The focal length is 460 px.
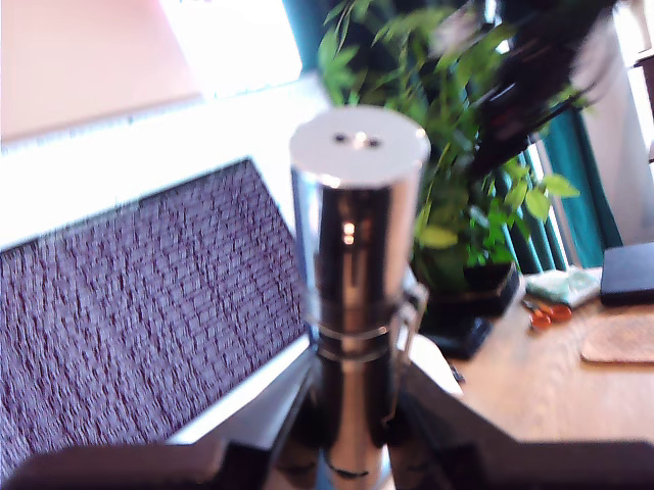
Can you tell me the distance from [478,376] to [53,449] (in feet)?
1.542

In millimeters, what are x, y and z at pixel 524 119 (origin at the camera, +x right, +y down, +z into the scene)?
(170, -124, 425)

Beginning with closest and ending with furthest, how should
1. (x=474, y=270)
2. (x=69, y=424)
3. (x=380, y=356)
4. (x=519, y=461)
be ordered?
(x=519, y=461) < (x=380, y=356) < (x=69, y=424) < (x=474, y=270)

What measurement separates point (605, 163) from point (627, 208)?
25.6 centimetres

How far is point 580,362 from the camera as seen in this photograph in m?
0.550

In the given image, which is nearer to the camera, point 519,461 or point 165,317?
point 519,461

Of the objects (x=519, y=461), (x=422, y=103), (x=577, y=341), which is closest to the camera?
(x=519, y=461)

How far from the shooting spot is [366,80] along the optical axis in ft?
2.411

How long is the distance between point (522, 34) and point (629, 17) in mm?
2264

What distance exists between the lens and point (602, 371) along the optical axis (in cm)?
52.2

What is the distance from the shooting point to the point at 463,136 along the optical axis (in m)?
0.689

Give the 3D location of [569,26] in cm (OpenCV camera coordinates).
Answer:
(18.9, -18.8, 38.1)

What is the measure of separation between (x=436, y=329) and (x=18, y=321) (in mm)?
542

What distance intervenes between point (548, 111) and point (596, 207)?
2.004 meters

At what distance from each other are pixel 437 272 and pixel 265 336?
35.7 cm

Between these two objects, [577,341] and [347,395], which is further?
[577,341]

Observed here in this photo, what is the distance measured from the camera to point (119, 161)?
408 millimetres

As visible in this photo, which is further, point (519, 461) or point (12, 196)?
point (12, 196)

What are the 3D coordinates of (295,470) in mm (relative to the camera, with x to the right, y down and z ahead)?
(-9, 43, 92)

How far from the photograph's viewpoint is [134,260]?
1.294ft

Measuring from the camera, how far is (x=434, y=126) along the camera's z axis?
2.299 feet

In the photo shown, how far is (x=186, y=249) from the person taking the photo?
0.424 m

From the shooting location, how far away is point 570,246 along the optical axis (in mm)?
2051
